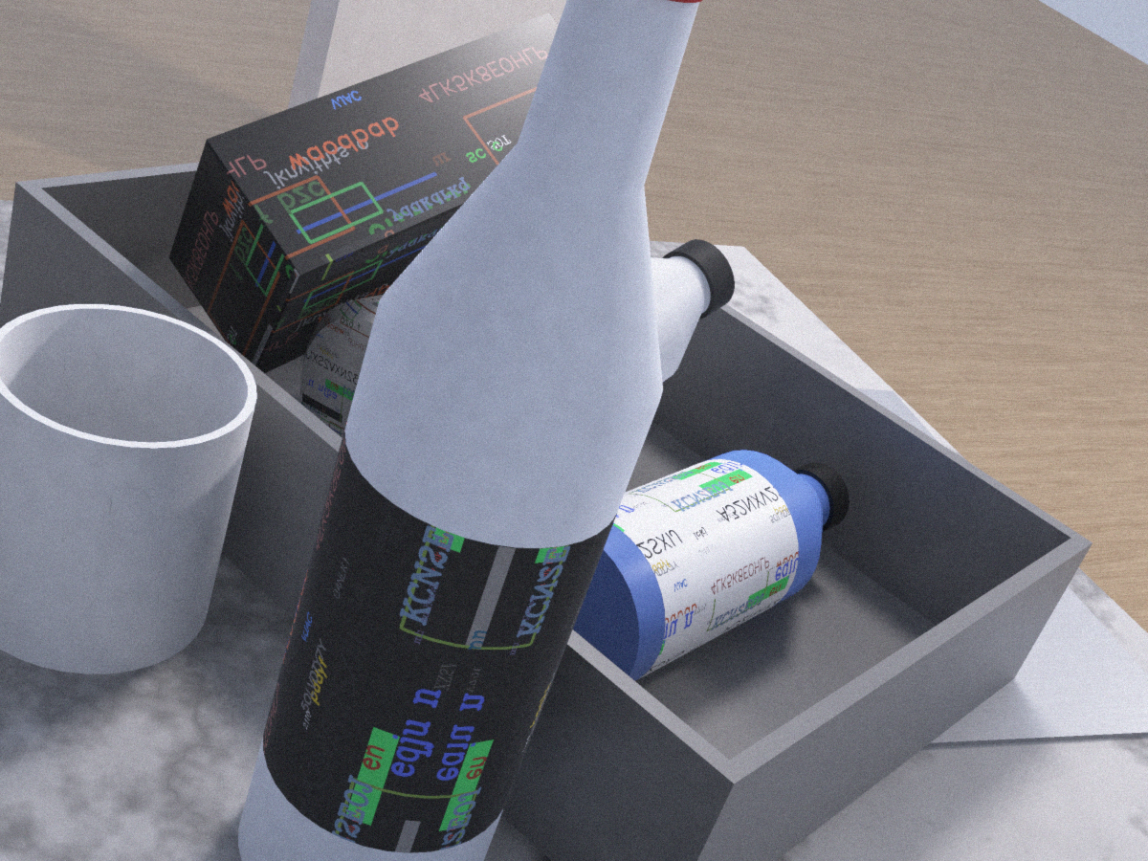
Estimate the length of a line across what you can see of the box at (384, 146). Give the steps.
Physical span: about 19.2 cm
Opposite edges: (194, 294), (552, 18)
Apparent span = sqrt((552 - 194)^2 + (294 - 18)^2) = 452 px
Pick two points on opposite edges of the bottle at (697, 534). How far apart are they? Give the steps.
Physical span: about 6.3 cm
Opposite edges: (666, 477), (744, 621)
Apparent span = sqrt((744 - 666)^2 + (621 - 477)^2) = 164 px
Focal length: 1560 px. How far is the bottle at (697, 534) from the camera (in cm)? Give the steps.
Depth = focal length * physical span / apparent span = 1560 * 6.3 / 164 = 59.9 cm
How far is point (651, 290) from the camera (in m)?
0.39
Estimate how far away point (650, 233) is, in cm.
299.7
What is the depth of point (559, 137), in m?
0.36
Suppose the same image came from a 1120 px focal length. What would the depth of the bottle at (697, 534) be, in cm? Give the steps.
Depth = focal length * physical span / apparent span = 1120 * 6.3 / 164 = 43.0 cm
